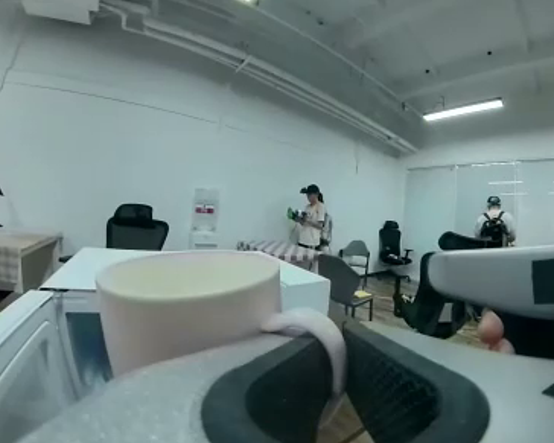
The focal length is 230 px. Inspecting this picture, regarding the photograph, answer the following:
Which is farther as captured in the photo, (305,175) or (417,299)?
(305,175)

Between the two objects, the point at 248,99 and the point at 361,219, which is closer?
the point at 248,99

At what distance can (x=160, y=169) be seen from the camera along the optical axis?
7.888 ft

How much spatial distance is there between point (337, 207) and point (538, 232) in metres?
3.361

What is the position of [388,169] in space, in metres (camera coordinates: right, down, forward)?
(2.257, -1.073, 4.236)

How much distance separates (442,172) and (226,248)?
3962 mm

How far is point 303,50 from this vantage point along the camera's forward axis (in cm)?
265.8

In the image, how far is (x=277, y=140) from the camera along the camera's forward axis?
304.0 centimetres

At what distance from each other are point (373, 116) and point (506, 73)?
7.651 ft

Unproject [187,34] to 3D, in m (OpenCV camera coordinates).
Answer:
(-0.956, -1.762, 1.856)

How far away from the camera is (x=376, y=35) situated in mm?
2291

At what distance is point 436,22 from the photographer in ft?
5.989

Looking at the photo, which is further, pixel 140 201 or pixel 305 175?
pixel 305 175

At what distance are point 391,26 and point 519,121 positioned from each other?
9.110 ft

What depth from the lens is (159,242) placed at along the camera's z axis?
5.636 ft

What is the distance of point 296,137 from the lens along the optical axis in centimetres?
317.7

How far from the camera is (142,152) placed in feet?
7.553

